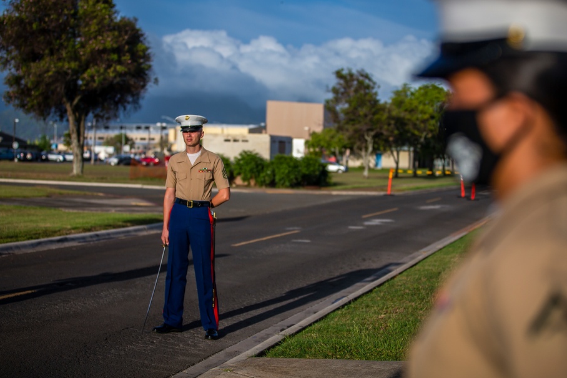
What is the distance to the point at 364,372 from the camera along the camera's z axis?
5586 millimetres

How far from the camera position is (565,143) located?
4.65 ft

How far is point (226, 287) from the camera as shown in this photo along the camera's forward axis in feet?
32.7

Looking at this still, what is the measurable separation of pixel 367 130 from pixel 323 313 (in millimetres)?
45210

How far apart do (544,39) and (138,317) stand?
7083 mm

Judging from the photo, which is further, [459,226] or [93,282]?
[459,226]

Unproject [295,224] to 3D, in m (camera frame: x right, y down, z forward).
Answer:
(0.36, 1.05, 19.24)

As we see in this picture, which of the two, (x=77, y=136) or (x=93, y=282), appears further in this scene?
(x=77, y=136)

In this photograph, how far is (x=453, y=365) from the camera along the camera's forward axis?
138 centimetres

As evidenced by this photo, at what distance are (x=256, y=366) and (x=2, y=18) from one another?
117ft

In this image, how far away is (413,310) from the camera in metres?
7.90

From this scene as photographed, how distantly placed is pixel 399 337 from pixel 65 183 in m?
32.1

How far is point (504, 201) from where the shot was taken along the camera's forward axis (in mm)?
1487

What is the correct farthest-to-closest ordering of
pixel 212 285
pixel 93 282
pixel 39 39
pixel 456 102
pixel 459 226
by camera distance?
1. pixel 39 39
2. pixel 459 226
3. pixel 93 282
4. pixel 212 285
5. pixel 456 102

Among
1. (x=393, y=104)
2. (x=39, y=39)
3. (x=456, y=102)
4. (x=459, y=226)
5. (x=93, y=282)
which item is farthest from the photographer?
(x=393, y=104)

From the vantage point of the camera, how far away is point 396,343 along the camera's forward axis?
6.50 m

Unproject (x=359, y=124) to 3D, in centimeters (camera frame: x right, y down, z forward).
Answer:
(600, -507, 5164)

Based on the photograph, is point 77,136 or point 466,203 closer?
point 466,203

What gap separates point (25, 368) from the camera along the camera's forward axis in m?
5.85

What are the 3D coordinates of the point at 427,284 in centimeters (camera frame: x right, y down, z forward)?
(207, 138, 949)

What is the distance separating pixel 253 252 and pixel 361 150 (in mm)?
43944

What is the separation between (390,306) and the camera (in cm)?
822

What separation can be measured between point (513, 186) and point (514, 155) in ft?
0.24
